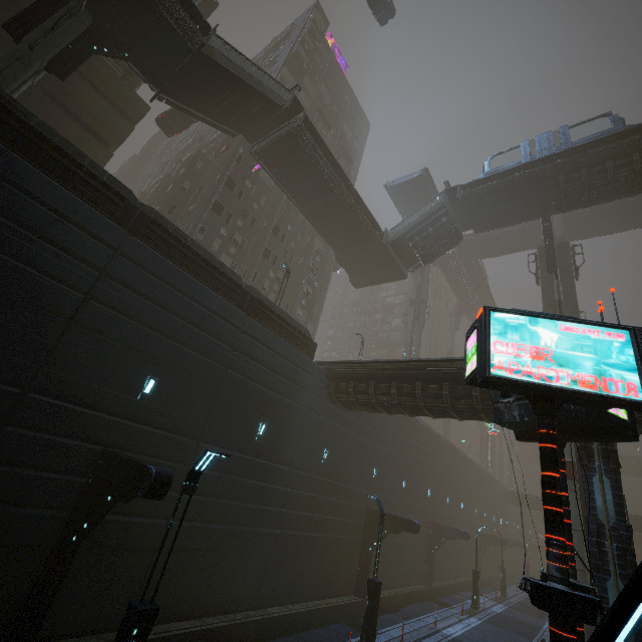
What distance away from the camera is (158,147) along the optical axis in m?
64.4

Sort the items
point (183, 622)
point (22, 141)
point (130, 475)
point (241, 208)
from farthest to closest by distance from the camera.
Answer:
point (241, 208) → point (183, 622) → point (22, 141) → point (130, 475)

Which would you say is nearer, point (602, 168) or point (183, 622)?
point (183, 622)

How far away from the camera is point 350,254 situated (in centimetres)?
3206

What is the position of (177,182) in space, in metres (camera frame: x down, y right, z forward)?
(-12.76, -13.22, 29.48)

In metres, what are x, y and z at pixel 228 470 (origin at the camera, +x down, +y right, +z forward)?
(6.53, -4.04, 13.97)

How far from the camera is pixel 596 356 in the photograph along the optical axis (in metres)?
5.67

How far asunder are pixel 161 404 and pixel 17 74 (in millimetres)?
13478

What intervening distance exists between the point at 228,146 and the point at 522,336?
109 ft

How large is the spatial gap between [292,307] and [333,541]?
20421 millimetres

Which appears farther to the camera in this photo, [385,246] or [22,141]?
[385,246]

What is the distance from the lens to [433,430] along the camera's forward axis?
3603cm

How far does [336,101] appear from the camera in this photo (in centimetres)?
4744

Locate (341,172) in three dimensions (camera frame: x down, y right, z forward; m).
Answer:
(-11.57, 1.60, 24.92)

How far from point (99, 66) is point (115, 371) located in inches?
898

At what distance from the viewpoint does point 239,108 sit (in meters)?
20.9

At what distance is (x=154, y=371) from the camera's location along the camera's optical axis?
12133mm

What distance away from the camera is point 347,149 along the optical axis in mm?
48656

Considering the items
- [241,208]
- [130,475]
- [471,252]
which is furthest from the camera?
[471,252]

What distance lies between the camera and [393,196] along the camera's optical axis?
42.8 m

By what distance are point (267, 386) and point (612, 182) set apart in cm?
2642

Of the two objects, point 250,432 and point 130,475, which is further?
point 250,432

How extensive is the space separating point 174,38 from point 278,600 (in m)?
28.2
